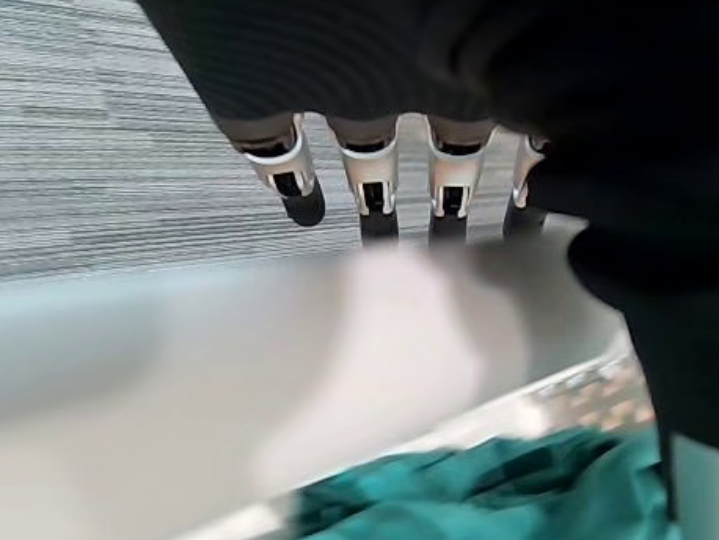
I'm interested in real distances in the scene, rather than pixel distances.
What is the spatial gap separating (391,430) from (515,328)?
0.045 meters

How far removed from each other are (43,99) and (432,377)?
55.1cm

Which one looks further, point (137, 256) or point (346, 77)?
point (137, 256)

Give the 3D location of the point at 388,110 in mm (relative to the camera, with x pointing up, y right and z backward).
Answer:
(27, 5, -88)

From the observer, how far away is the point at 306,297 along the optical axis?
0.125 metres

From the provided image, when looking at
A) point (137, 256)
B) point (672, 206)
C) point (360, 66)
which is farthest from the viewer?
point (137, 256)

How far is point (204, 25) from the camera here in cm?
7.4

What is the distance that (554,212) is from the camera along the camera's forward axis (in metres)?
0.067

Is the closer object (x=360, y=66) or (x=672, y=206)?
(x=672, y=206)

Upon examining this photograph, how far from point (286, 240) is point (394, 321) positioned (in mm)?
477

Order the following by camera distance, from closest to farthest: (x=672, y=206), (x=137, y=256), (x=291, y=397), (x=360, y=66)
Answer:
(x=672, y=206)
(x=360, y=66)
(x=291, y=397)
(x=137, y=256)

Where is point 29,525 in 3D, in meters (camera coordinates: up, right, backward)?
(-0.046, -0.059, -0.093)

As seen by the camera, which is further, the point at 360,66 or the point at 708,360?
the point at 360,66

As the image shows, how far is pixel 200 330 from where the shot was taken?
0.118 metres

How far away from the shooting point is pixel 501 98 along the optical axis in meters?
0.065

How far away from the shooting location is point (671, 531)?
5.03 inches

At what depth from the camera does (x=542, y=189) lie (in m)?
0.067

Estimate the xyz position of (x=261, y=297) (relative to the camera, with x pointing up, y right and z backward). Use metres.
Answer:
(-0.007, -0.023, -0.123)

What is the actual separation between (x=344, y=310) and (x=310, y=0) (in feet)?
0.242

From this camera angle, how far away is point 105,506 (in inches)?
3.83

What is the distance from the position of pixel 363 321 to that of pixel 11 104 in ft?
1.750

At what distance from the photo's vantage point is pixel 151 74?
590mm

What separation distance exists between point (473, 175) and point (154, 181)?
484mm
